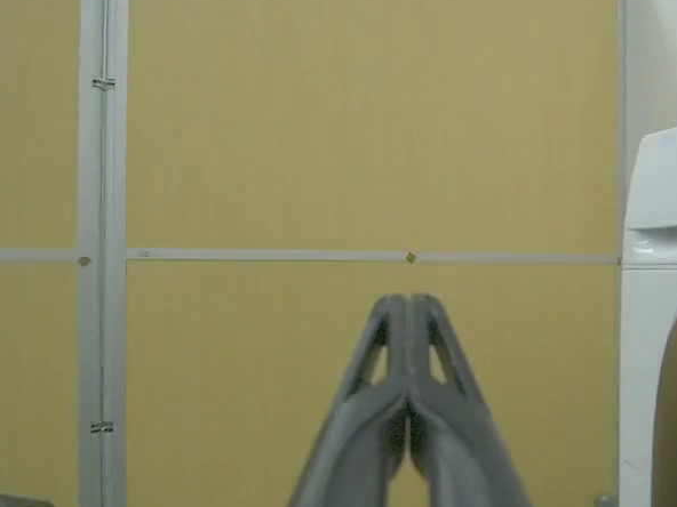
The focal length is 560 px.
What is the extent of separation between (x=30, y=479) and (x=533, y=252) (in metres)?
0.945

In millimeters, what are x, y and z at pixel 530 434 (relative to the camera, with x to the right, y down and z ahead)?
(396, 376, 1107)

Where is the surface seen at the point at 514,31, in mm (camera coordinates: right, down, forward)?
(340, -431, 1072)

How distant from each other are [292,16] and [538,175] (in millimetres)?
547

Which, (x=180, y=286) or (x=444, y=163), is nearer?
(x=180, y=286)

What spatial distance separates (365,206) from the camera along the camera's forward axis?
99.5cm

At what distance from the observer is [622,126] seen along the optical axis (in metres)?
1.152

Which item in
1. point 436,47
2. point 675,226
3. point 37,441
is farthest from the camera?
point 436,47

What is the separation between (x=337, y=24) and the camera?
38.30 inches

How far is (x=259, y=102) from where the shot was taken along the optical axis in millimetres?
940

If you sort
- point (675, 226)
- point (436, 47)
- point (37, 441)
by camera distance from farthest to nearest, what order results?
point (436, 47) > point (37, 441) > point (675, 226)

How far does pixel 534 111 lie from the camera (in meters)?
1.089

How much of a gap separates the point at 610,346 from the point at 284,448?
2.350ft

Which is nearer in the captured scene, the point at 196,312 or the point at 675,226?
the point at 675,226

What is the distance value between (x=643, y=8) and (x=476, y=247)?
64.7 centimetres

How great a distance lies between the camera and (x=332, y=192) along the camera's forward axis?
0.977 meters

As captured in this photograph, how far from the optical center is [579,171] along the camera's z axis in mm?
1123

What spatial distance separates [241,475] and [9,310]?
43.7 cm

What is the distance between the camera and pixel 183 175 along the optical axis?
0.910 meters

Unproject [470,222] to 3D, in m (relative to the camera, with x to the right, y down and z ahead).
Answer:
(0.253, -0.059, 1.054)

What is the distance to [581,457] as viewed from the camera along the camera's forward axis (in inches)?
45.01

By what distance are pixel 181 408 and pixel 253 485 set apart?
0.607ft

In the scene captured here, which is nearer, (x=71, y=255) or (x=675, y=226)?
(x=675, y=226)
